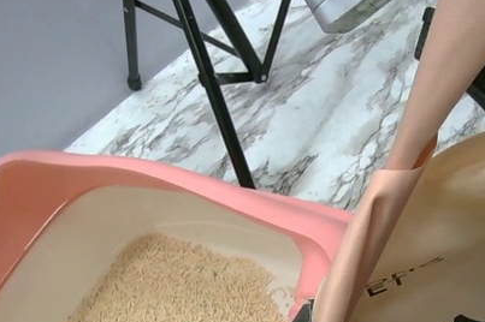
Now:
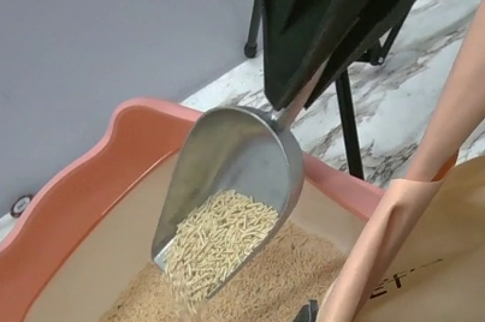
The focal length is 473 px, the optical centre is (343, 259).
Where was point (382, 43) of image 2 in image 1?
[262, 60]
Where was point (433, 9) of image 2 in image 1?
[309, 18]
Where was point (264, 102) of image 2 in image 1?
[156, 134]
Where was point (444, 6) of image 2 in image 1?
[319, 14]
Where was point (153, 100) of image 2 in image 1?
[32, 155]
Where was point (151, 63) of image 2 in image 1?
[29, 112]
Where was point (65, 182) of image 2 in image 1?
out of view
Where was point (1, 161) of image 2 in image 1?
out of view
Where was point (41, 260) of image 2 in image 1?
out of view
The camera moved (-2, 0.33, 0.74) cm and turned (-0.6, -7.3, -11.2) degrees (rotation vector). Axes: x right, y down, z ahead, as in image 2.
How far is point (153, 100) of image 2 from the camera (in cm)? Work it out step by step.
Match in image 1: (32, 155)
Lens distortion: too large to triangulate
Depth by eye ~ 39.4 cm
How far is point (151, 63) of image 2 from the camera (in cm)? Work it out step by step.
Match in image 1: (29, 112)
Lens distortion: too large to triangulate
Depth by eye ~ 63.6 cm
